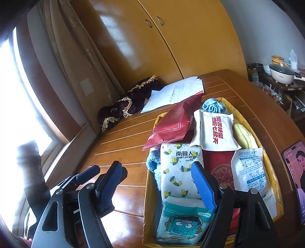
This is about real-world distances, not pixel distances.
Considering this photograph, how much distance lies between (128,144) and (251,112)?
1.247 feet

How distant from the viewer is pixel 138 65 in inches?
25.11

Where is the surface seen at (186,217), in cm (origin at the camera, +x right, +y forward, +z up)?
(3.2, 9.4, -8.8)

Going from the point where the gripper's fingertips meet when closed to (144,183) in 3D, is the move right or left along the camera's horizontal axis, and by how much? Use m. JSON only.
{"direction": "left", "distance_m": 0.024}

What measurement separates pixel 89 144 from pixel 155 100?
0.404m

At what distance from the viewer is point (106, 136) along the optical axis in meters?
0.520

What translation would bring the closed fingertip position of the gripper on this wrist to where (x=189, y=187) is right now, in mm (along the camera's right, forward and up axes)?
(38, -10, -28)

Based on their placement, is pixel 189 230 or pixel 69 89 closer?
pixel 189 230

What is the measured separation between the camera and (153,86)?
2.109 feet

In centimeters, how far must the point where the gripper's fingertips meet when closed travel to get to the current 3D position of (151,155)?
5.6

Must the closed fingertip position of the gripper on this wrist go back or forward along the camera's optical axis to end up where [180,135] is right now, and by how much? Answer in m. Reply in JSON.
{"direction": "forward", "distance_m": 0.022}

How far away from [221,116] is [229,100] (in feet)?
0.651

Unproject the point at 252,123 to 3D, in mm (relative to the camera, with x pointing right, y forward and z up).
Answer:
(223, 200, 18)

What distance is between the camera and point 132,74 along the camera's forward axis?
683 millimetres

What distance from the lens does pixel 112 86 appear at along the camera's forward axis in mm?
713

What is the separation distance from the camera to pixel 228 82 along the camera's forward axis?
386 millimetres

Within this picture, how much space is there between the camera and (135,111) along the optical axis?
550mm

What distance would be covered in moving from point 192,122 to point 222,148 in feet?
0.198

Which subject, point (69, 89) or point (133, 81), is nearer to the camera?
point (69, 89)

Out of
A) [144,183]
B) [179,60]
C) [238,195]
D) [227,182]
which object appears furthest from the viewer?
[179,60]

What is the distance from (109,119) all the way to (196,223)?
1.809ft

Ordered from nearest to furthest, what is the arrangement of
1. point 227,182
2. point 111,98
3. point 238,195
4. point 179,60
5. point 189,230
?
point 238,195
point 189,230
point 227,182
point 179,60
point 111,98

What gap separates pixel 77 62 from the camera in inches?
17.65

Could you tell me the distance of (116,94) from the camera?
731 millimetres

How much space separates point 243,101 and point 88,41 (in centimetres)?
87.6

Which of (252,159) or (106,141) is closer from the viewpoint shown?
(252,159)

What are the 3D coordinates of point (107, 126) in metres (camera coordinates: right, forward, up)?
(-0.240, 0.554, 0.025)
